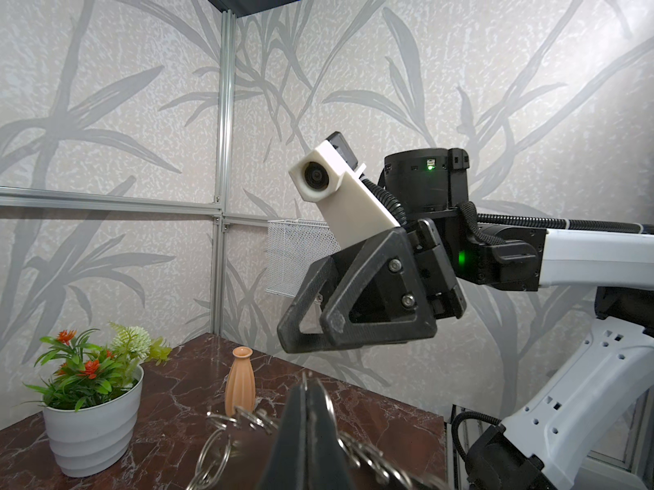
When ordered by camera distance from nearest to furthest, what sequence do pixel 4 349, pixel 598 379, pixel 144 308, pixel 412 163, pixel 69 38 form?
pixel 412 163 < pixel 598 379 < pixel 4 349 < pixel 69 38 < pixel 144 308

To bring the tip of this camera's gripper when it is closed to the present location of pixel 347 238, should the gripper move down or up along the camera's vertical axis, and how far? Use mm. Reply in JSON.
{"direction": "up", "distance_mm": 55}

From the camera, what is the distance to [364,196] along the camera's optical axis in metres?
0.19

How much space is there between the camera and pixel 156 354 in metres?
0.52

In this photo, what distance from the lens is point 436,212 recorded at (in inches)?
9.90

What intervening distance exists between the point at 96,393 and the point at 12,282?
0.27m

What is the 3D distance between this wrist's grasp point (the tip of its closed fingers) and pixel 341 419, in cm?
56.5

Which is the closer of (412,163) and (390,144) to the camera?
(412,163)

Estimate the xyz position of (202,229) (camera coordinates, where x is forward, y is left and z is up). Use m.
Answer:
(0.844, 0.398, 0.046)

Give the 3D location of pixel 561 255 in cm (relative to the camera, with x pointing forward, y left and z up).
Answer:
(27.8, -22.0, -0.9)

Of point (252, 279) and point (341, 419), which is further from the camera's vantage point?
point (252, 279)

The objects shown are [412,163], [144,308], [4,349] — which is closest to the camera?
[412,163]

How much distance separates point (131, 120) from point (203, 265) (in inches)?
16.76

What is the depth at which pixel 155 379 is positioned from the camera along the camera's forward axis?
62.0 cm

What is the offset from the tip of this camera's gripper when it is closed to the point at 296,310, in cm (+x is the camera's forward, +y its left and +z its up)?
(6.9, 1.0, 1.4)

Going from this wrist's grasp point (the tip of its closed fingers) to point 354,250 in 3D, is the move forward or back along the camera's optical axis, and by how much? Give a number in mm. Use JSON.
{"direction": "forward", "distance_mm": 107}

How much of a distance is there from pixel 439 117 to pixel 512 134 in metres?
0.15

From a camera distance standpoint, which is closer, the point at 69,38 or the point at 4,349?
the point at 4,349

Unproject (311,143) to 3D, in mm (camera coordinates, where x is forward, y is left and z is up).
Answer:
(773, 46, 269)

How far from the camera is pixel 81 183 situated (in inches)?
21.06

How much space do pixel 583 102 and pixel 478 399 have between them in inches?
23.94

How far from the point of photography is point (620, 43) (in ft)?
1.76

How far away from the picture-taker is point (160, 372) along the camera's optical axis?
649 mm

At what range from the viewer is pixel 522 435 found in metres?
0.35

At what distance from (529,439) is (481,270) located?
0.755 ft

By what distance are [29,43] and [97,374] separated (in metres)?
0.55

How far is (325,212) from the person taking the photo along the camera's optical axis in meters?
0.21
